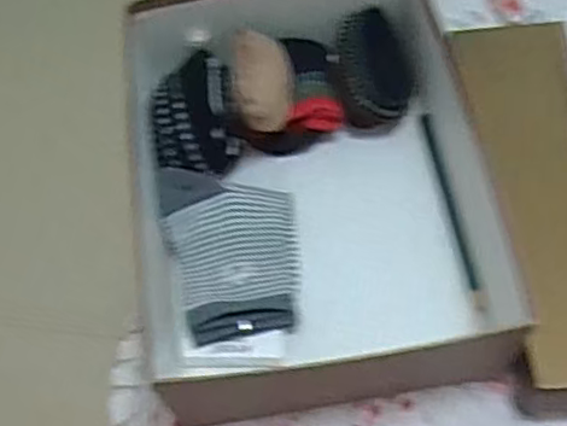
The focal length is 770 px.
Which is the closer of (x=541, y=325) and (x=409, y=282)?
(x=541, y=325)

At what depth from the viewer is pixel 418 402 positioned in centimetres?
50.2

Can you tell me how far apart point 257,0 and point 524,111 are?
0.220 m

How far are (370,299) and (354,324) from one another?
0.022 m

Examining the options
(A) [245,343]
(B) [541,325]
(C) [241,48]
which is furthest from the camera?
(C) [241,48]

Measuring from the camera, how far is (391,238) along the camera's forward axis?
0.557m

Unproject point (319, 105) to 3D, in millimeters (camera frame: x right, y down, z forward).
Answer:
(27, -82, 579)

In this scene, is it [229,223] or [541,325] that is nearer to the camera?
[541,325]

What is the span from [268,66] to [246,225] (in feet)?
0.395

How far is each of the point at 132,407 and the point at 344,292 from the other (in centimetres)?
20.1

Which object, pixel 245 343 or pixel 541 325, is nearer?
pixel 541 325

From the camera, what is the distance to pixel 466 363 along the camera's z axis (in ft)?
1.661

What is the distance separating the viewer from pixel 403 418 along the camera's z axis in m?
0.498

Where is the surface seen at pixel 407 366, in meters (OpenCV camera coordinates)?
(0.081, 0.100, 0.506)

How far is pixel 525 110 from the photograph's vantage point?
56.5 centimetres

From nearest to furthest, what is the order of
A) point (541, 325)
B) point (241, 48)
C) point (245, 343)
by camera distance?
point (541, 325) < point (245, 343) < point (241, 48)

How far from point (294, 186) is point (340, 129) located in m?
0.068

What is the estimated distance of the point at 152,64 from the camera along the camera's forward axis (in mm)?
605

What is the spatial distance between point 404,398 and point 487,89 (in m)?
0.242

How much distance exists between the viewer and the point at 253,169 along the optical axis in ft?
1.899

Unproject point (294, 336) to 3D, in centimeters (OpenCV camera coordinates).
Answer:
(0.8, 8.3, 51.8)

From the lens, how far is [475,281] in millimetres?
533

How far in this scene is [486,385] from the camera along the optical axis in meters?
0.506
